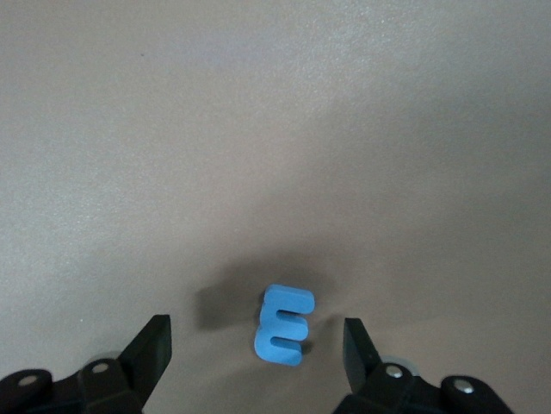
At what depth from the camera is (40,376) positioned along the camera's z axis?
0.10 meters

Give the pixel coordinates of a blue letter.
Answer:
(283, 323)

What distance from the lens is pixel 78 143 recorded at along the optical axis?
15.2cm

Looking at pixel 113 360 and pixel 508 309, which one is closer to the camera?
pixel 113 360

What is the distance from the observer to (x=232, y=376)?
0.17 meters

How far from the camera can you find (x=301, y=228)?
0.16 metres

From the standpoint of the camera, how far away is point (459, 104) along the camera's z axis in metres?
0.15

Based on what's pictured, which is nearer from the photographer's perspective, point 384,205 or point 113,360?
point 113,360

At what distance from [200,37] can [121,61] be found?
36 millimetres

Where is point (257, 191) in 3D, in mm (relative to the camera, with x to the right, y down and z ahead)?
(-9, -9, 155)

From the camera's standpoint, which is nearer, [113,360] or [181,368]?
[113,360]

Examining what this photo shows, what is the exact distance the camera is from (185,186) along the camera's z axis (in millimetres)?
154

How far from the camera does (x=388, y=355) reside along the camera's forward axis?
166mm

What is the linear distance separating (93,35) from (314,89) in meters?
0.10

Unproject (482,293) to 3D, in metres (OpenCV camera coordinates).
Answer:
(0.100, 0.040, 0.161)

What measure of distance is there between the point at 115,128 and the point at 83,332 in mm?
102

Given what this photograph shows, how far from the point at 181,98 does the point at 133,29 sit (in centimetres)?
3.6

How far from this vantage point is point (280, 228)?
15.7 centimetres
